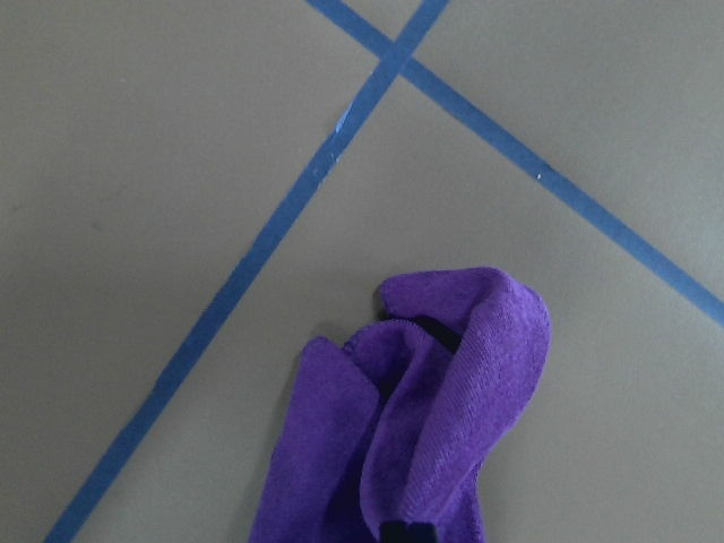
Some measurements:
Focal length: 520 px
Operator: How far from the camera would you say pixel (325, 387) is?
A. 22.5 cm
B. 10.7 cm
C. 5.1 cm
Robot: A
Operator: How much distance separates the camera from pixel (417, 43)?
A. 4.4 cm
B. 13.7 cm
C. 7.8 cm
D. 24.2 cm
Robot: D
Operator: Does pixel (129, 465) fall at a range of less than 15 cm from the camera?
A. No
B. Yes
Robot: A
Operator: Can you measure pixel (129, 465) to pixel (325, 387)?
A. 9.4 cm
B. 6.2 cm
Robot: A
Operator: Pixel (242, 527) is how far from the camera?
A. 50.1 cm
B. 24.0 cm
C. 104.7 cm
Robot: B
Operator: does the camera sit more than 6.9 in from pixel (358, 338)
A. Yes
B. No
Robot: A
